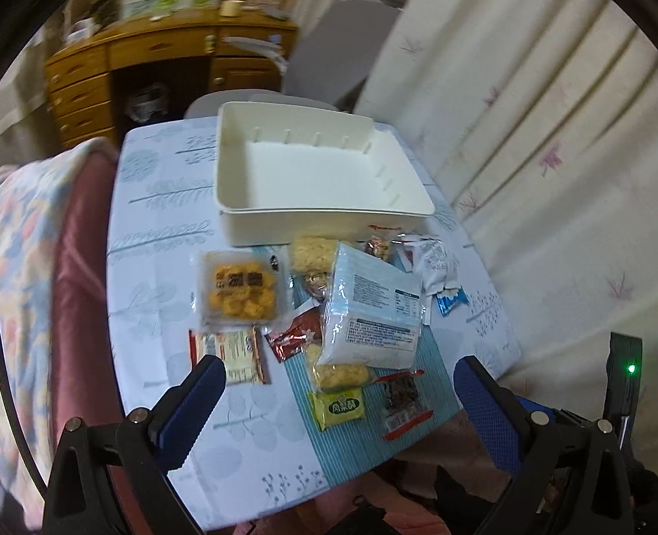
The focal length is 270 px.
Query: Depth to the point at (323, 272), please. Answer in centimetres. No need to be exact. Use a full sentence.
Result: Along the camera's viewing axis, the point at (323, 272) is 35 centimeters out.
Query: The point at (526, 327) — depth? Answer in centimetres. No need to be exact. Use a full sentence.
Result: In this image, the depth of the point at (526, 327) is roughly 44 centimeters.
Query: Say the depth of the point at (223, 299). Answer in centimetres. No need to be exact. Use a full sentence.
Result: Along the camera's viewing axis, the point at (223, 299) is 28 centimeters out.
